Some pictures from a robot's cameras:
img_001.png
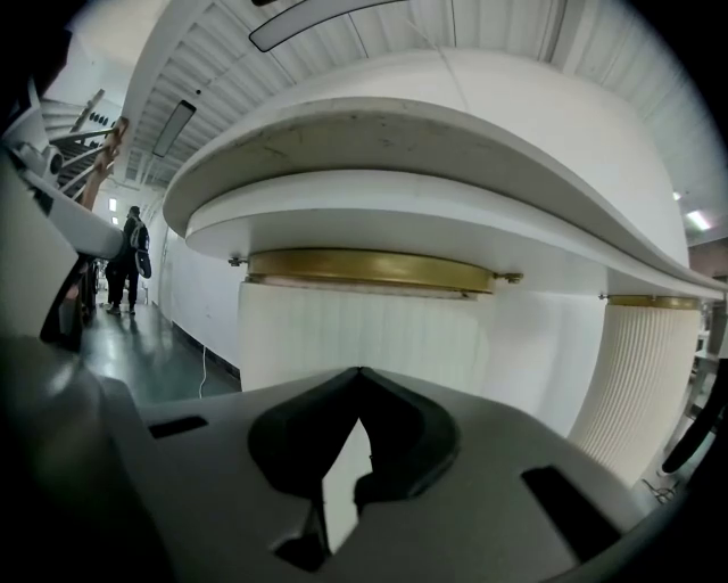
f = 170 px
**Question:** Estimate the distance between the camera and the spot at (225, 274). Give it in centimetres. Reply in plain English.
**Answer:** About 103.6cm from the camera.

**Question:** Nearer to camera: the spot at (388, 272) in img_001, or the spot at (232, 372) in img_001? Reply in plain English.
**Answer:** The spot at (388, 272) in img_001, it seems.

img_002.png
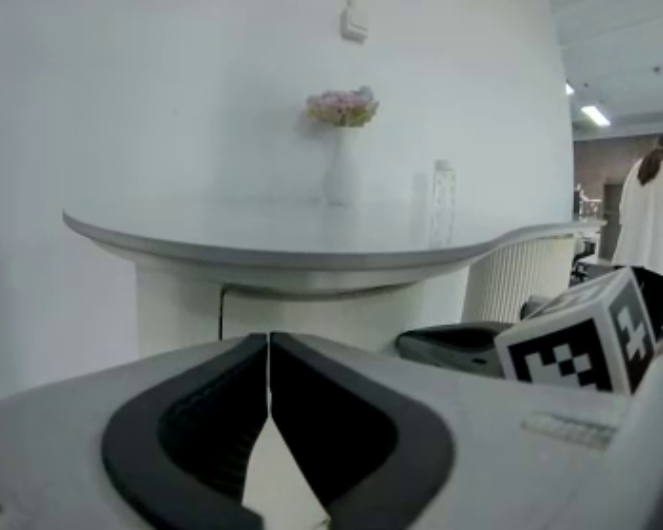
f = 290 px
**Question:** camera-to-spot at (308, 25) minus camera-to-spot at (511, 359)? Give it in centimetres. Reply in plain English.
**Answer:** Around 49.5cm deeper.

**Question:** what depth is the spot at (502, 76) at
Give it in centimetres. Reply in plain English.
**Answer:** I'd say 117.5cm.

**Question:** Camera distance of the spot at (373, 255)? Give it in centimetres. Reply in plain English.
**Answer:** The spot at (373, 255) sits about 14.9cm away.

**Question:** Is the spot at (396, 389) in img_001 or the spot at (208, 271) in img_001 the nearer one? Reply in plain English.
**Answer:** Looks like the spot at (396, 389) in img_001.

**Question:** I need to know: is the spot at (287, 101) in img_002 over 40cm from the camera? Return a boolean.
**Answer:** True

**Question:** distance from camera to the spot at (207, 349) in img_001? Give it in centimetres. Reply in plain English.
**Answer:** It's 110.7cm away.

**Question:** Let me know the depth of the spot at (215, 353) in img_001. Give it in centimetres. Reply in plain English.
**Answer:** It's 107.7cm away.

